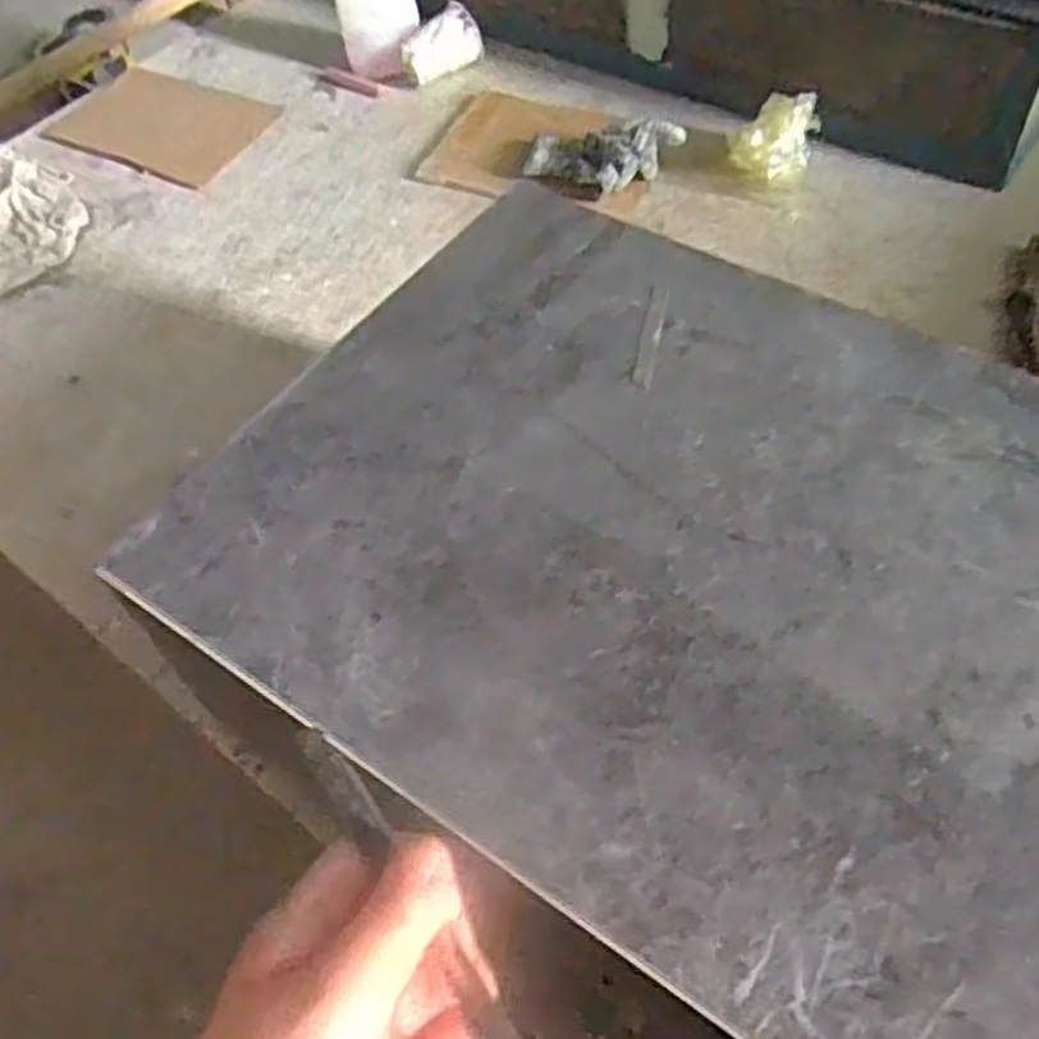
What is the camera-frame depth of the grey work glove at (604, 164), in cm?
94.7
